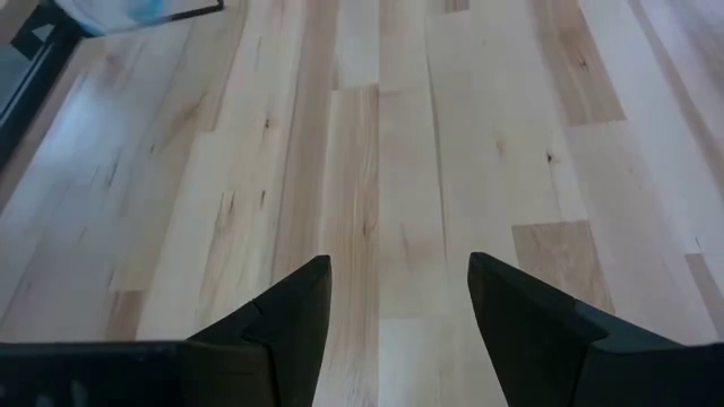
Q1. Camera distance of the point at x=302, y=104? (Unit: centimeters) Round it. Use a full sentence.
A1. The point at x=302, y=104 sits 33cm from the camera.

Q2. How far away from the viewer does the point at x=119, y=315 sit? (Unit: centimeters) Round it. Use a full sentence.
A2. Relative to the camera, the point at x=119, y=315 sits at a depth of 27cm.

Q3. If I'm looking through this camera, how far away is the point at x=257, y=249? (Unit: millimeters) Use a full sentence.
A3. Looking through the camera, the point at x=257, y=249 is about 269mm away.

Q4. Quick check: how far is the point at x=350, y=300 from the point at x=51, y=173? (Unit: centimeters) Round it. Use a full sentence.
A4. The vector from the point at x=350, y=300 to the point at x=51, y=173 has a length of 34cm.

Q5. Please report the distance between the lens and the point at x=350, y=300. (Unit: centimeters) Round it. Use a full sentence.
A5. From where the picture was taken, the point at x=350, y=300 is about 24cm away.

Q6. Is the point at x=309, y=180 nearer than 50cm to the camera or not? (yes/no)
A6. Yes

